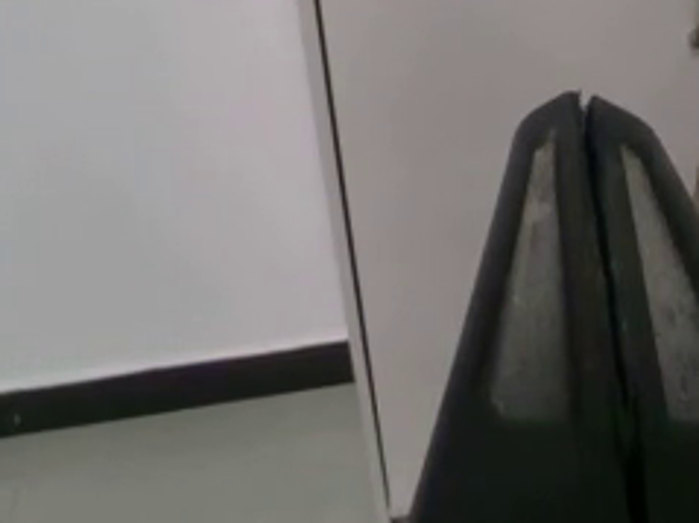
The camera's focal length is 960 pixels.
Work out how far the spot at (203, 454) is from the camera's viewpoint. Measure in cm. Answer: 109.9 cm
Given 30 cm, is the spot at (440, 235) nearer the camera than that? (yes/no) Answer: No
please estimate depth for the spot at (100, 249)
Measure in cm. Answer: 97.7 cm
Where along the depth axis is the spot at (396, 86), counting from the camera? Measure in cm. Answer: 53.2 cm
